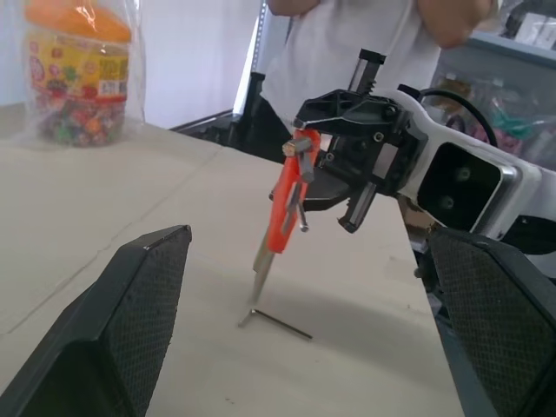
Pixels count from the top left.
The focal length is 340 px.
Depth estimate for the person at pixel column 347, row 43, please.
[a] 80.1 centimetres [b] 42.1 centimetres [c] 152.7 centimetres
[a]
the loose hex key at pixel column 283, row 325 vs the spot at pixel column 287, row 94, which is further away
[a] the spot at pixel column 287, row 94 [b] the loose hex key at pixel column 283, row 325
[a]
Which of these is closer to the viewer: the spot at pixel column 454, row 262 or the spot at pixel column 86, row 76?
[a] the spot at pixel column 86, row 76 [b] the spot at pixel column 454, row 262
[b]
How far does the spot at pixel column 110, row 312 lie from the point of view of this shot?
[a] 11.9 centimetres [b] 3.0 centimetres [c] 6.0 centimetres [d] 23.5 centimetres
[c]
Looking at this photo, what's the depth of the spot at pixel column 26, row 331?
[a] 15.6 centimetres [b] 27.4 centimetres
[b]
Estimate depth: the spot at pixel column 84, row 155.
[a] 204.0 centimetres [b] 133.8 centimetres [c] 87.8 centimetres [d] 57.6 centimetres
[d]
Give me the range from the camera to the spot at pixel column 498, row 382.
[a] 14.8 centimetres [b] 63.5 centimetres [c] 7.2 centimetres [d] 30.7 centimetres
[c]
Determine the distance from the person at pixel column 347, row 43 to the loose hex key at pixel column 283, row 325.
[a] 70.1 centimetres [b] 47.3 centimetres
[a]
